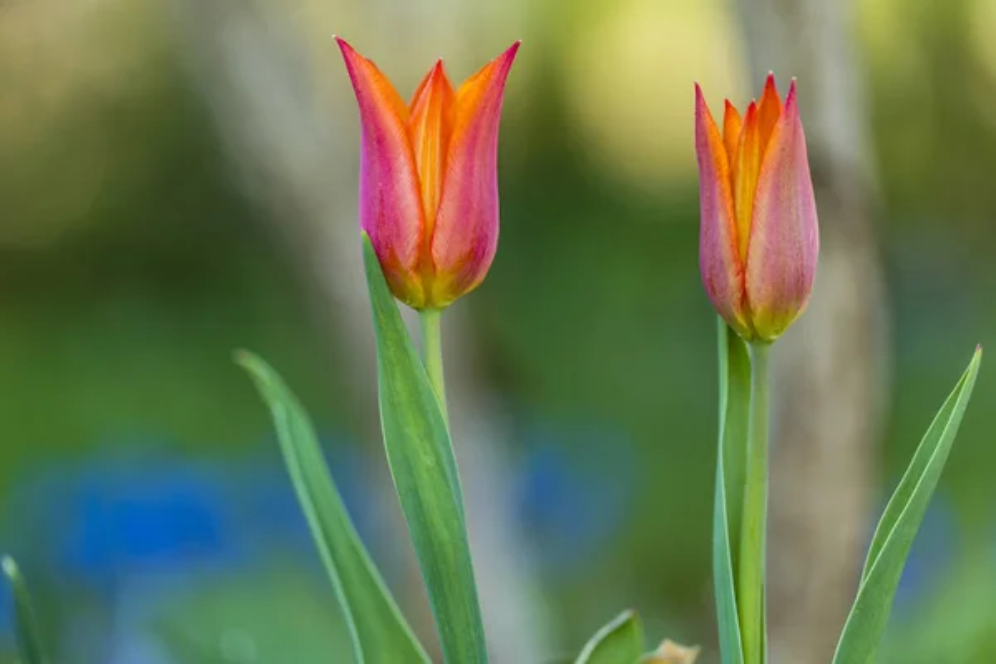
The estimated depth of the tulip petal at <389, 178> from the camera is 47.8 cm.
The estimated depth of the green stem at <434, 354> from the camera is 49.3 cm.
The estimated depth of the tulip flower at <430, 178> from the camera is 48.3 cm.
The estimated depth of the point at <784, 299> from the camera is 48.7 cm.
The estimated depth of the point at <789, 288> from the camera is 48.8 cm.
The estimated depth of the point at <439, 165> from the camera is 48.2 cm.
